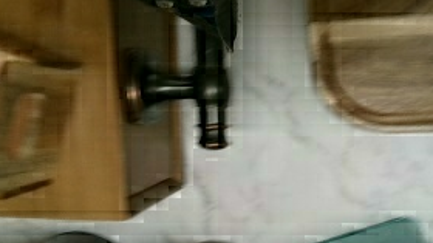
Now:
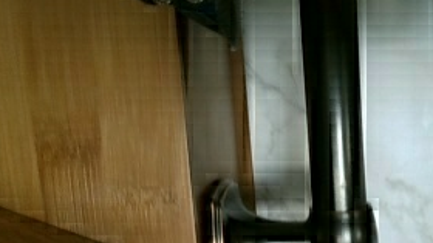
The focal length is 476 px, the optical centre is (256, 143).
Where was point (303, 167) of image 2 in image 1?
hidden
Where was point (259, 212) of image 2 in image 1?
[181, 96]
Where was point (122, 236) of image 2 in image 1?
[75, 53]
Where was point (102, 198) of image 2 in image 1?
[65, 32]
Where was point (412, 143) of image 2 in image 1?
[283, 53]
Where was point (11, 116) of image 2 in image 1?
out of view
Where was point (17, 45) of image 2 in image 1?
out of view
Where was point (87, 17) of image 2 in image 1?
out of view
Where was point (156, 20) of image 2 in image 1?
out of view
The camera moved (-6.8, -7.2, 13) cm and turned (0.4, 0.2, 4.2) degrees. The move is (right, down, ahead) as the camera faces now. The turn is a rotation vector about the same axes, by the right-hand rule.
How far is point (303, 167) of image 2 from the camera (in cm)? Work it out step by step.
Same point in image 1: hidden, so can't triangulate
Depth ≈ 26.7 cm
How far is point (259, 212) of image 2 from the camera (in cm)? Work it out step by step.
Same point in image 1: (181, 96)
Lens distortion: small
Without the rotation = (181, 96) rotated by (-0.4, -0.2, -4.2) degrees = (176, 105)
Shift in y = 105 - 212 = -107 px
Pixels from centre = 105 - 143 = -38 px
Depth = (focal length · move down - pixels from centre · move ahead) / shift = (476 · (-7.2) - (-38) · 13) / (-107) = (-3427.2 - (-494)) / (-107) = -2933.2 / (-107) = 27.4 cm
